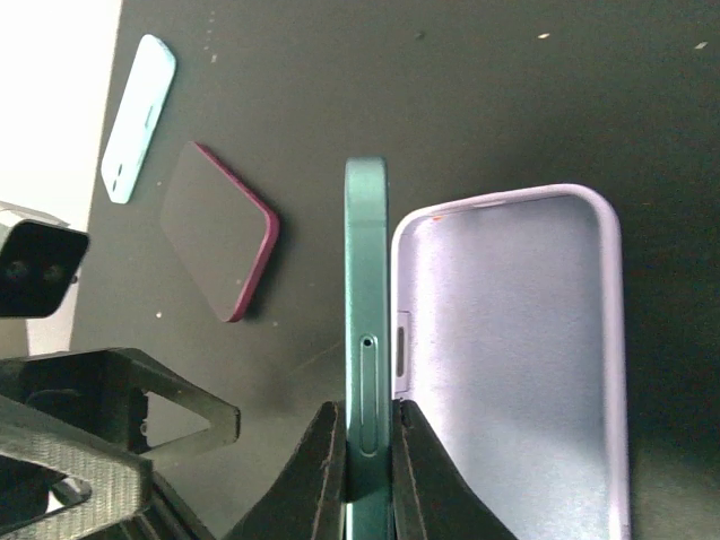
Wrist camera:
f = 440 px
(1) The spot at (204, 40) is it farther from camera than the spot at (246, 394)? (Y/N)
Solution: Y
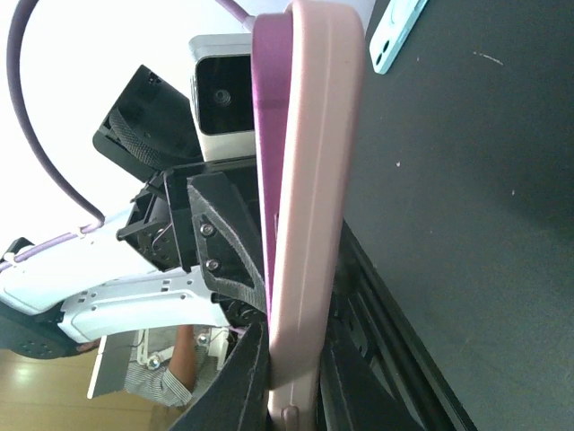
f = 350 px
(2) The spot at (533, 143) is it farther from camera than the spot at (408, 199)? (Y/N)
Solution: N
